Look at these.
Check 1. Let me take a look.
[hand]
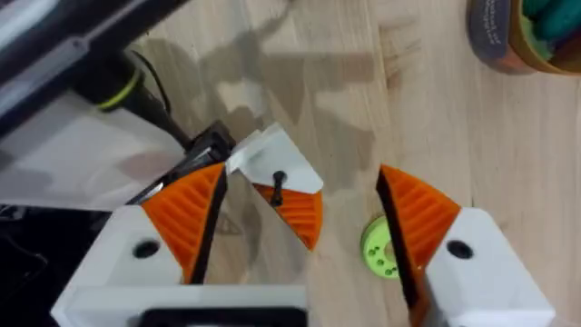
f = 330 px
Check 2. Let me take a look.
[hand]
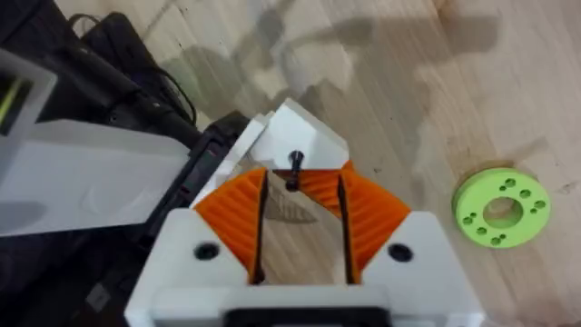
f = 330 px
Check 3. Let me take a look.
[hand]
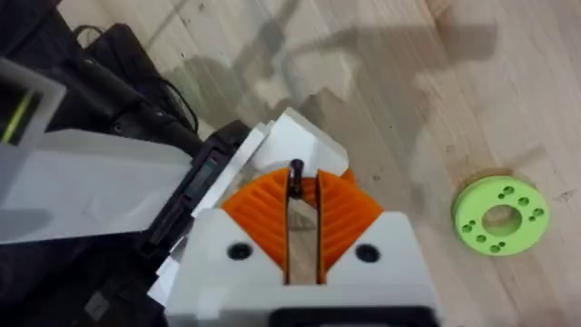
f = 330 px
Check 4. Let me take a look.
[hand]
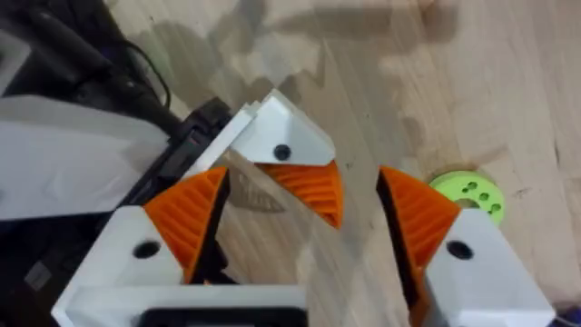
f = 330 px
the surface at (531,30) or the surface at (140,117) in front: the surface at (140,117)
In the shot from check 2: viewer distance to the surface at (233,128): 210 mm
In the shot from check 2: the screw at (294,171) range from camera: 201 mm
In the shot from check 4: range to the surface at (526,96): 331 mm
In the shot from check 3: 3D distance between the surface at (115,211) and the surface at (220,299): 112 mm
